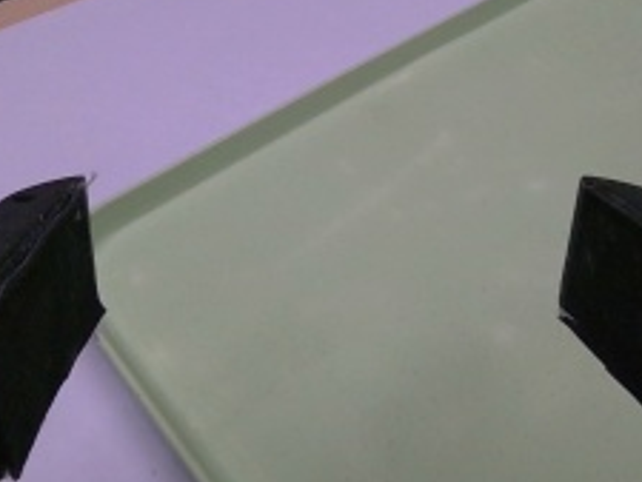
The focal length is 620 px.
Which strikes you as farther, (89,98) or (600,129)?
(89,98)

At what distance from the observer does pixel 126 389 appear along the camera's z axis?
0.208 m

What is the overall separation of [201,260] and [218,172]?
52 millimetres

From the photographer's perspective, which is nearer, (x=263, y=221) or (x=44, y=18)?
(x=263, y=221)

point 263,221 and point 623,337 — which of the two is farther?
point 263,221

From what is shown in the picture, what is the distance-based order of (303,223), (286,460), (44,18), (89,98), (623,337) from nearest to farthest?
1. (623,337)
2. (286,460)
3. (303,223)
4. (89,98)
5. (44,18)

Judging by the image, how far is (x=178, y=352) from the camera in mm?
215

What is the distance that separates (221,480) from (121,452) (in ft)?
0.113

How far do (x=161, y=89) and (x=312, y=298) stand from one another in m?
0.171

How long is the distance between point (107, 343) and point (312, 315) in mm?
72

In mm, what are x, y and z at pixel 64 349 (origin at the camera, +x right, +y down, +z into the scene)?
(-39, 16, 92)

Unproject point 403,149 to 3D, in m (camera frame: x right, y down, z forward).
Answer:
(0.037, -0.042, 0.283)

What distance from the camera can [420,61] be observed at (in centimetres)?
33.4

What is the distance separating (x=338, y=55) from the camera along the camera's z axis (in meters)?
0.347

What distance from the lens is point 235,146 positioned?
282 millimetres

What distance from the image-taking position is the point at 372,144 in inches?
11.33

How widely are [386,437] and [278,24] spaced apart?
0.898ft

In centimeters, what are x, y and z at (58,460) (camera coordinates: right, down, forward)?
(-8.2, 6.8, 19.2)

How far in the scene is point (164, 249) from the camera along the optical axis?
248mm

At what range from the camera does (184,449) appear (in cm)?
18.1

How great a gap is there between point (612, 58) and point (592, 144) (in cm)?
7.7

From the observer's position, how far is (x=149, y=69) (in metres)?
0.349

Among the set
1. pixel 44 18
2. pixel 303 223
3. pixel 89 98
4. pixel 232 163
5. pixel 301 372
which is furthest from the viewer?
pixel 44 18
